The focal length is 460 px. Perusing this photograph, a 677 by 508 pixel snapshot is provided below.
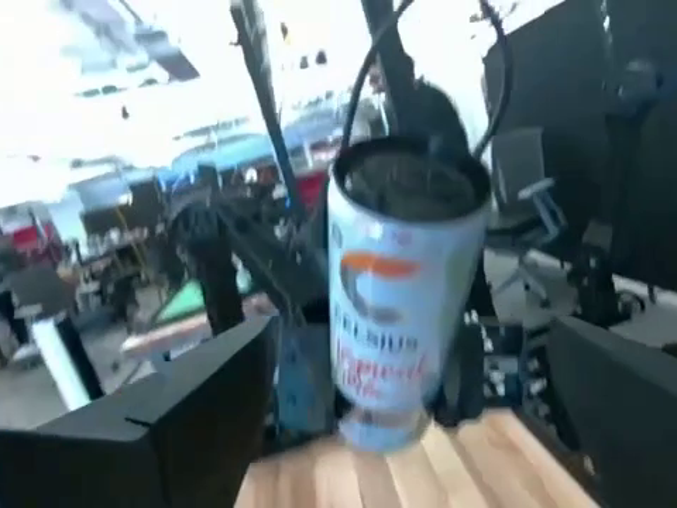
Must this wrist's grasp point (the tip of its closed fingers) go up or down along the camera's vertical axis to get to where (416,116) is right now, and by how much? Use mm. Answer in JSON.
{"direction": "up", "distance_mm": 221}

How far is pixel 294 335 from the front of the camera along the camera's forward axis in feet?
0.889

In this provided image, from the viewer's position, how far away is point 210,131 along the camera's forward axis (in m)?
4.482

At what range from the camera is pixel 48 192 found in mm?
4637

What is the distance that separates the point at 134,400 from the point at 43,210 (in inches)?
212.79

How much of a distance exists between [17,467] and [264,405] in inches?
2.41

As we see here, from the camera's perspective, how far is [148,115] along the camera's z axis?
4442mm

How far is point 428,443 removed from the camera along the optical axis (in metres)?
0.610

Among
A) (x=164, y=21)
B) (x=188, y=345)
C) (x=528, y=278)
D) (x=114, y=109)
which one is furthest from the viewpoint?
(x=114, y=109)

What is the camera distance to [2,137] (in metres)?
4.458

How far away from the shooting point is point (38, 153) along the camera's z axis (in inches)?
177.86

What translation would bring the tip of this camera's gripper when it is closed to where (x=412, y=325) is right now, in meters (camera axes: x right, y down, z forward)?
(0.010, 0.009, 0.075)

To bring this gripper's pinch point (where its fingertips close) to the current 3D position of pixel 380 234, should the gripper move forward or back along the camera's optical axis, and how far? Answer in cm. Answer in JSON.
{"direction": "forward", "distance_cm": 6.0}

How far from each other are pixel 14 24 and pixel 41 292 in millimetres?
2298

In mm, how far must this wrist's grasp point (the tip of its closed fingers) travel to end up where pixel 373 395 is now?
104

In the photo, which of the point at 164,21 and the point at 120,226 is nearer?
the point at 164,21

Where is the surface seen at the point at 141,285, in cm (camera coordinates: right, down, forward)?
(-198.9, 32.5, 482.5)

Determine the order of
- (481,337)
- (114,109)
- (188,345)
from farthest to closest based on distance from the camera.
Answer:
(114,109) → (188,345) → (481,337)

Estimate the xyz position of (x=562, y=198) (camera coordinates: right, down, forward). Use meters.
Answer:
(1.499, -0.374, 2.941)

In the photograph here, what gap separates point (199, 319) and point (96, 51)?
3.365 metres

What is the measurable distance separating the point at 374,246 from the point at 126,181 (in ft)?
16.224

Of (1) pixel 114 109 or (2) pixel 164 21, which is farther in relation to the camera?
(1) pixel 114 109

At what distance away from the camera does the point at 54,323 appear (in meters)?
2.391

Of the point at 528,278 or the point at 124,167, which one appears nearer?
the point at 528,278

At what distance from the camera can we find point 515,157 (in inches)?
121.79

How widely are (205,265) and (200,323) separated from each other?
3.925ft

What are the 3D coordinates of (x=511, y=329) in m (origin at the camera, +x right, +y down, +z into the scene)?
(0.112, 0.049, 0.288)
